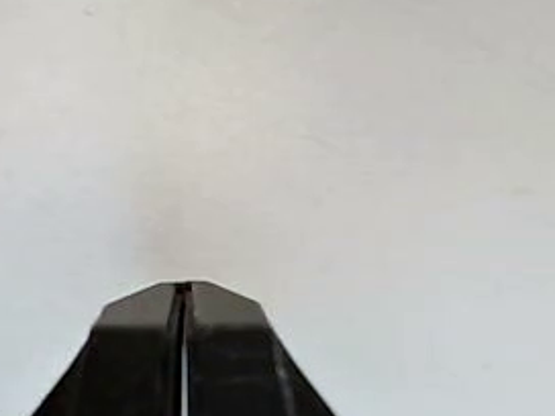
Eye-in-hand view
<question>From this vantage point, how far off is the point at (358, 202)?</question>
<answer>11.8 cm from the camera.</answer>
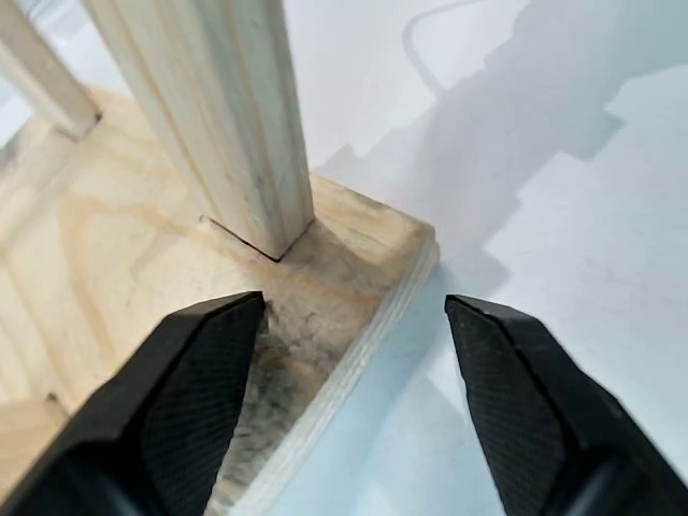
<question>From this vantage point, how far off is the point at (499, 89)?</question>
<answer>15.6 cm from the camera.</answer>
